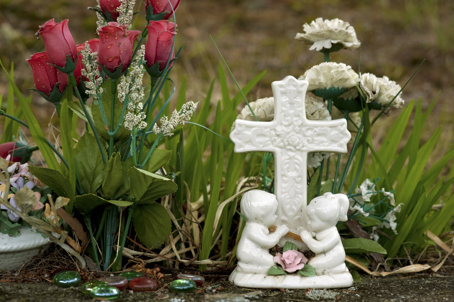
- For the log: distance between the figurine base at (291, 280) and the white ceramic cross at (290, 146)? Use cm. No need to be exact. Just the number.
= 13
- Estimate the distance that separates the green glass pebble at (105, 292) and the wilted white carnation at (328, 34). Use cm. No need to be exact. Just the number.
= 34
- If you measured straight from the red glass pebble at (143, 284) to the surface at (320, 252) with a ruler, what would you get? Use cm. No need to be exact. Just the number.
= 17
- Is the figurine base at (291, 280) more than 100 centimetres from where the picture was taken?
= no
- Measure the straight-line distance from the surface at (303, 230) to the surface at (419, 211). Use cm. No need to be exact. Just the number.
= 16
